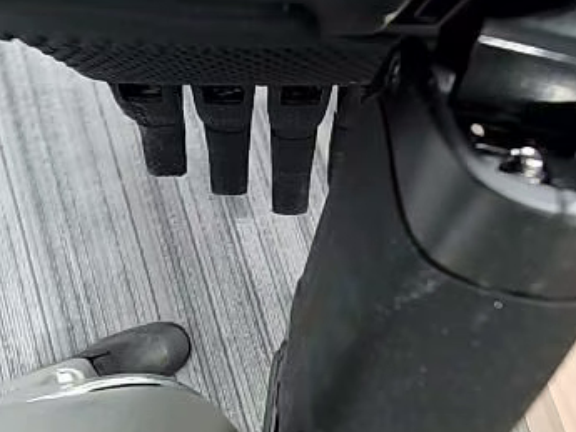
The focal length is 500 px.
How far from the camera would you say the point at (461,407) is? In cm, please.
7.5 cm
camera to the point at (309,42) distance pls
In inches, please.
2.4 in
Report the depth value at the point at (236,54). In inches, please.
2.9 in
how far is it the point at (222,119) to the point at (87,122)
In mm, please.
479 mm
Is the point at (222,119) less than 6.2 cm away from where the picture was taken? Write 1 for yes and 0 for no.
0
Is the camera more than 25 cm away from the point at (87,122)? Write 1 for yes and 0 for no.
1
